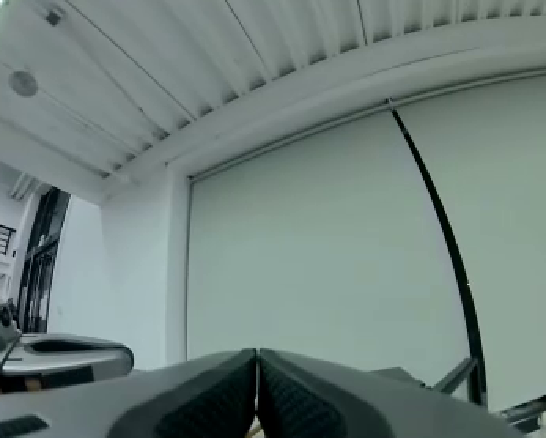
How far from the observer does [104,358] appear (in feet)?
0.464

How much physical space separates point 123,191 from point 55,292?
69.28 inches

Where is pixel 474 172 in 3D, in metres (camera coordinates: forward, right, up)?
(1.185, 1.197, 0.288)

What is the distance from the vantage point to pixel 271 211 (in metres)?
1.647

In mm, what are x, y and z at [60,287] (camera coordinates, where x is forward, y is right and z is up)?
(2293, -2691, -842)

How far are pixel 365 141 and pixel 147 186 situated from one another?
76.07 inches

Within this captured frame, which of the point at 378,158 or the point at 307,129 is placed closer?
the point at 378,158

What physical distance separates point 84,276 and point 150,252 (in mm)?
1169

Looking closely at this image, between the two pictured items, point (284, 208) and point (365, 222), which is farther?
point (284, 208)

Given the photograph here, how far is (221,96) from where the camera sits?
5.871 feet

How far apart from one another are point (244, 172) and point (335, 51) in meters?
1.143

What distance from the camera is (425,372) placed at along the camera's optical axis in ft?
3.148

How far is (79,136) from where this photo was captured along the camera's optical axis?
182.4cm

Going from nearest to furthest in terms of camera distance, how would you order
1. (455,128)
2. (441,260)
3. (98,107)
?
(441,260) → (455,128) → (98,107)

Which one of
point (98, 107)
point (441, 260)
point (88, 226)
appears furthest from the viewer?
point (88, 226)

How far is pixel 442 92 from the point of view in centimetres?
141.2

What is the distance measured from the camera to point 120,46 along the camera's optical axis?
1240mm

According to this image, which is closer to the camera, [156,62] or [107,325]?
[156,62]

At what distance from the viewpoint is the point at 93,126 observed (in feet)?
5.815

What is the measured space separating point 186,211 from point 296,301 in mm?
1214

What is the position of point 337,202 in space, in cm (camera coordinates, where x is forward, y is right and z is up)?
(148.1, 40.7, 10.6)

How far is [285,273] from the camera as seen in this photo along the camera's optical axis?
1.446 m

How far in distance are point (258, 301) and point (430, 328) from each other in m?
0.990
